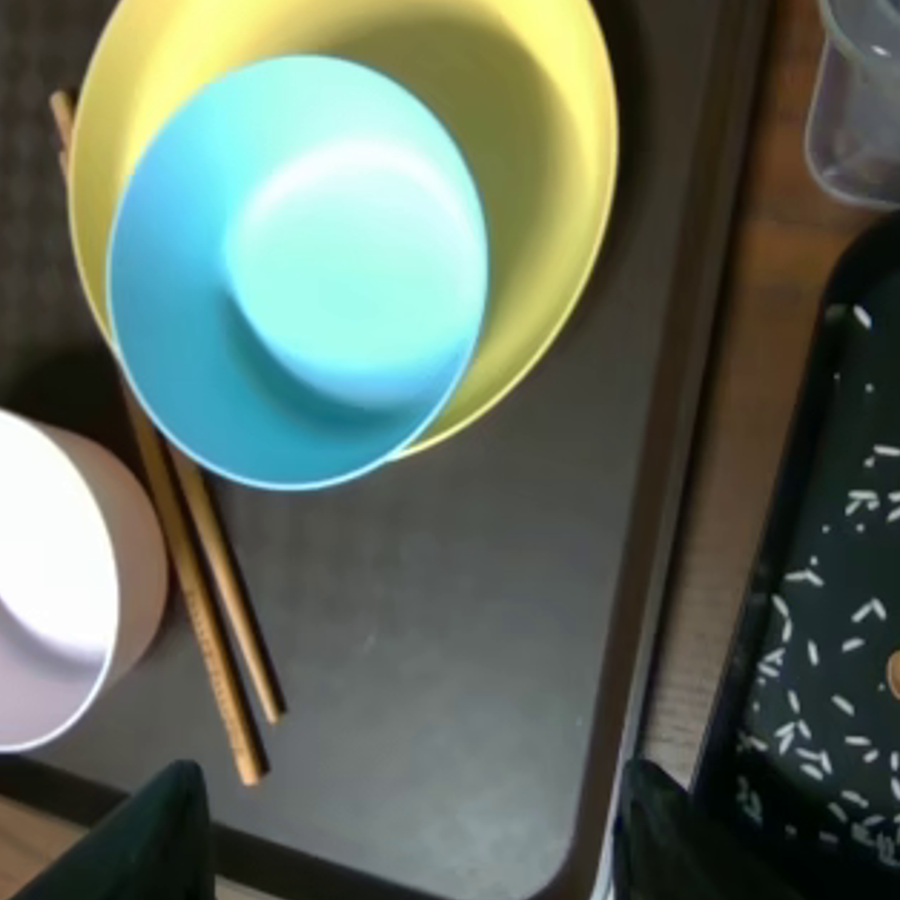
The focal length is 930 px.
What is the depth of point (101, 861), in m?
0.07
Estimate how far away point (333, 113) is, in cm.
28.0
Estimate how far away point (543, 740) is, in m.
0.30
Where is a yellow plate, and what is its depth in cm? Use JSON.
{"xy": [497, 53], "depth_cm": 28.1}
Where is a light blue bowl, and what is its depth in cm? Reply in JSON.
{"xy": [299, 236], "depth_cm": 30.5}
